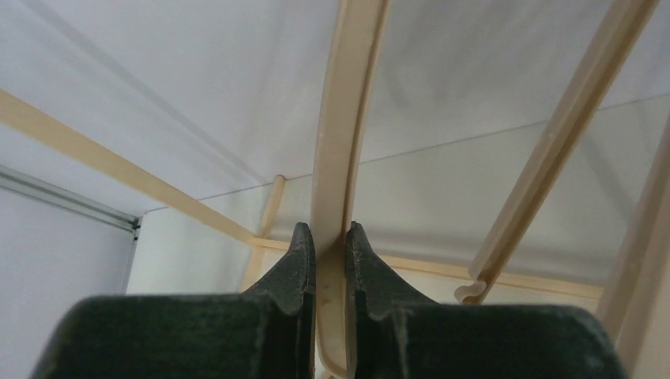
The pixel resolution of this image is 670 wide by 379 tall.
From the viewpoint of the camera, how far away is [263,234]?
0.635 meters

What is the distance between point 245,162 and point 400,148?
0.273m

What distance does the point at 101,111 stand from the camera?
472mm

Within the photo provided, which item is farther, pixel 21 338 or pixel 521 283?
pixel 21 338

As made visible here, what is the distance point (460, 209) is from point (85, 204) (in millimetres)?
753

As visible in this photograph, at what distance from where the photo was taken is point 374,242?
0.555 meters

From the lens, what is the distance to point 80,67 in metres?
0.400

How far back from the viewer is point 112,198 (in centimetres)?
72.2

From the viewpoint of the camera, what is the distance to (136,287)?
0.708 m

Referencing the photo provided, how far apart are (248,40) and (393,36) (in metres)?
0.161

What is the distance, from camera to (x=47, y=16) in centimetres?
34.2

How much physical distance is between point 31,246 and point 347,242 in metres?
0.784

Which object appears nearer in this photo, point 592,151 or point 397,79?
point 397,79

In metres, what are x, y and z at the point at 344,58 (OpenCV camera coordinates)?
(0.002, -0.040, 0.102)

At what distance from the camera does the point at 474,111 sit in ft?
1.643

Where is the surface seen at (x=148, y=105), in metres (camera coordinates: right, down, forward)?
(-0.260, -0.116, 0.464)

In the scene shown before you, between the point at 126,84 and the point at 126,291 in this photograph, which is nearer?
the point at 126,84
